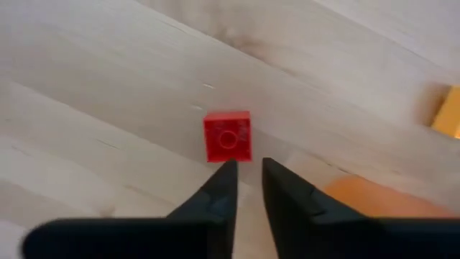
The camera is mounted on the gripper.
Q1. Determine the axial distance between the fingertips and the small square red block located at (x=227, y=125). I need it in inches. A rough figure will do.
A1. 2

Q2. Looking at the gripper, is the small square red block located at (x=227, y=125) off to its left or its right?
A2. left

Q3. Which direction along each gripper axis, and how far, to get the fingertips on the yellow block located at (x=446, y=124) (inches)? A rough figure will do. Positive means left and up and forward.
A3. (-5, +0, +2)

